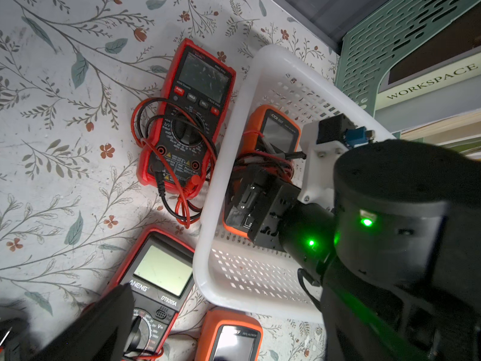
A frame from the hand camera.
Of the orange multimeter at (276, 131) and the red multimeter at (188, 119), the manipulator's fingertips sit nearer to the red multimeter.
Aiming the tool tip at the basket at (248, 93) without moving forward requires 24 millimetres right and 68 millimetres up.
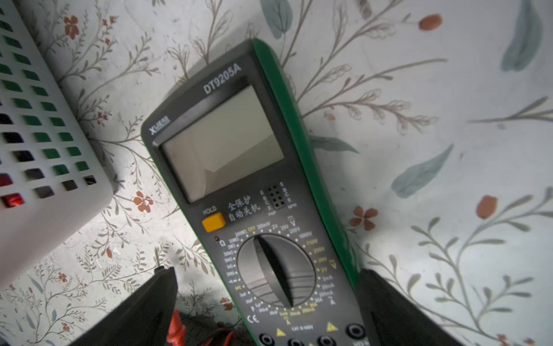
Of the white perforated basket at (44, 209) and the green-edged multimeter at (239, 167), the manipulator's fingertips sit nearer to the green-edged multimeter.
